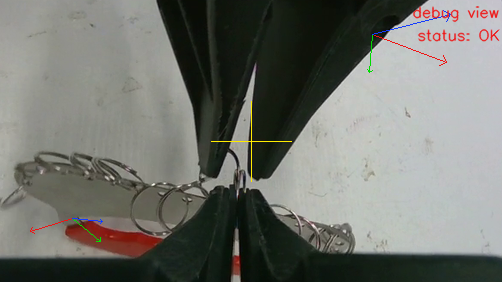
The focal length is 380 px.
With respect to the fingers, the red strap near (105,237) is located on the left.
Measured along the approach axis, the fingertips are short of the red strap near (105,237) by 1.3 centimetres.
